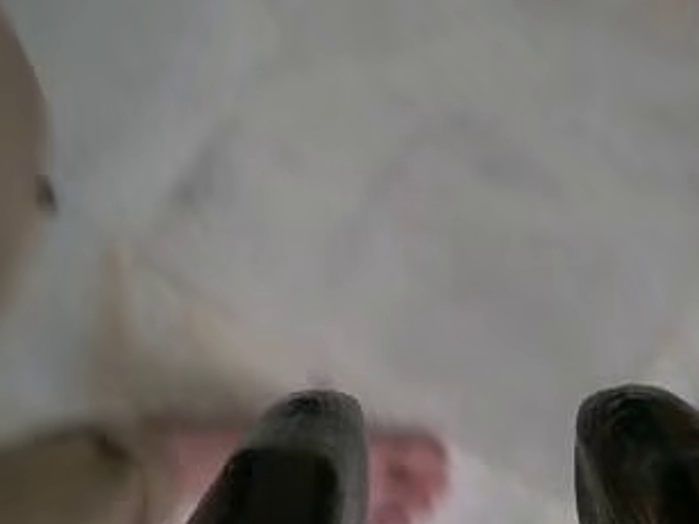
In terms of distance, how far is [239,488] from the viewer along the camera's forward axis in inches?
2.89

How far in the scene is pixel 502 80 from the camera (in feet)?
2.175

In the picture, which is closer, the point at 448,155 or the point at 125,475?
the point at 125,475

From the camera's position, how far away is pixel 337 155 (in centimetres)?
69.0

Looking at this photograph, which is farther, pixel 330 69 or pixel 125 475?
pixel 330 69

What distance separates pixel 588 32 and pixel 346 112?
0.594 ft

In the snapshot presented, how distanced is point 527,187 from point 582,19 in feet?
0.403

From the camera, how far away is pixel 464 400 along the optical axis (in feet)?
2.094

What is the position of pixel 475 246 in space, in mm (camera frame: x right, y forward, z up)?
(90, 652, 11)

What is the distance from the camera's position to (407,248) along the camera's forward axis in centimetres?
66.5

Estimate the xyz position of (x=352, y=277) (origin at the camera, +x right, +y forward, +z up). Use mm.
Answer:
(4, 673, -12)

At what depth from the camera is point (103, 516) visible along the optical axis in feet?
1.679

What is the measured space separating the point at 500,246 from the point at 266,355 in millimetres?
189

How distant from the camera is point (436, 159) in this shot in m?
0.668

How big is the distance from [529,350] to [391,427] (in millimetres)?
112

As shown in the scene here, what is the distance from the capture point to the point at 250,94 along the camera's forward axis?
2.364 ft

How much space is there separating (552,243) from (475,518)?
0.198 m

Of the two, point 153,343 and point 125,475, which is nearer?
point 125,475

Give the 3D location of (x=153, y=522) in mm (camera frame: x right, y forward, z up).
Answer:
(-122, 571, -163)

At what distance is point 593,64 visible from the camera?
0.648 meters

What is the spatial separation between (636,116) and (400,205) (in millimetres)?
174
